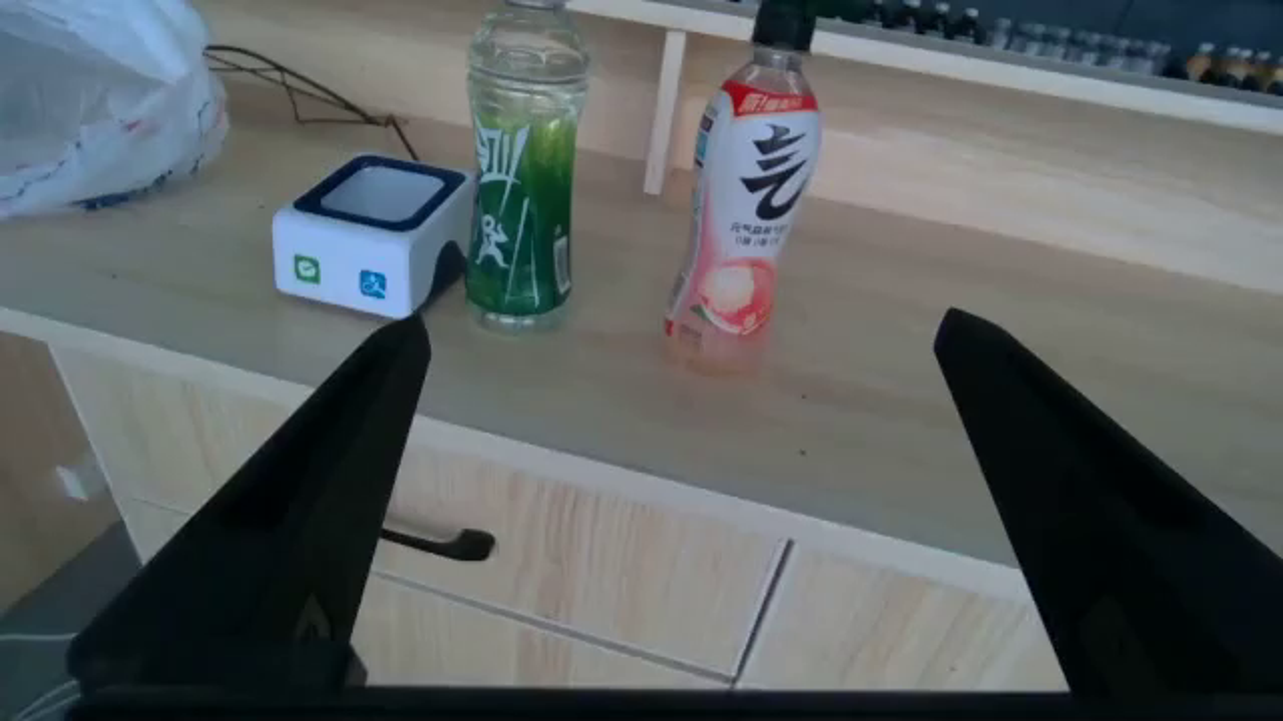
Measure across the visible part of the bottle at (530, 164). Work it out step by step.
True size ≈ 5.3 cm
Opposite edges: (477, 164), (573, 165)
Apparent size = sqrt((573 - 477)^2 + (165 - 164)^2) = 96 px
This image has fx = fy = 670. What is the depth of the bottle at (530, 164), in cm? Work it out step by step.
Depth = focal length * true size / apparent size = 670 * 5.3 / 96 = 37.0 cm
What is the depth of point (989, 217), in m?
0.69
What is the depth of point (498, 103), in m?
0.35
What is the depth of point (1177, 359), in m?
0.52
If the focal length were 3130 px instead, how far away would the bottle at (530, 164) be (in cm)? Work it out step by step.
Depth = focal length * true size / apparent size = 3130 * 5.3 / 96 = 172.8 cm
